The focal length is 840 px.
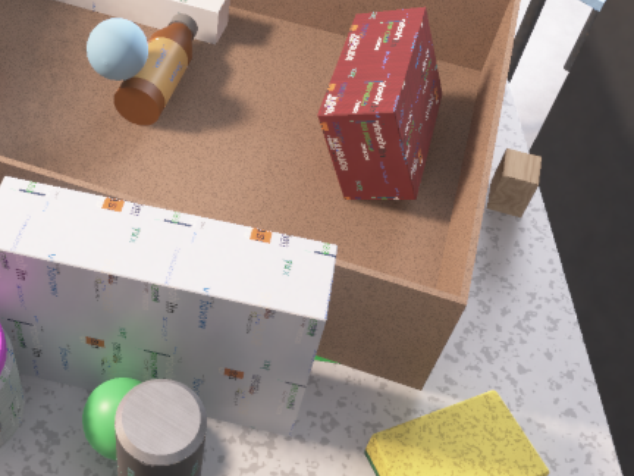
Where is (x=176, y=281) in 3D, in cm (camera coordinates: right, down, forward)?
(-8.4, 2.6, 50.2)

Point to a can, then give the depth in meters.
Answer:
(159, 457), 0.463 meters

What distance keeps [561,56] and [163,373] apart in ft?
6.151

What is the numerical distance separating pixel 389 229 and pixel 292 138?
5.29 inches

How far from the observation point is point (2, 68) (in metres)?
0.815

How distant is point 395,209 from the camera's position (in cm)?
77.8

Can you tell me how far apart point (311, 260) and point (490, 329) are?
0.804ft

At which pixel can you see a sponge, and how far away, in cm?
(454,463), 60.7 cm

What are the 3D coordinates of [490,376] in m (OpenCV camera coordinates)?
(0.135, 0.108, 0.689)

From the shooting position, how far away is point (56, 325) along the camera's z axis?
1.821 feet

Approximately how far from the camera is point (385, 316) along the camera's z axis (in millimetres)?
611

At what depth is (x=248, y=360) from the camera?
1.811ft

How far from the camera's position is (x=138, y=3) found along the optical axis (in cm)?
86.7

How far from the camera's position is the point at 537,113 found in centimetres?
207.3

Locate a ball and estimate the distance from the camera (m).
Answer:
[118,49], 0.729 m

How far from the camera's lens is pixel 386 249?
748mm
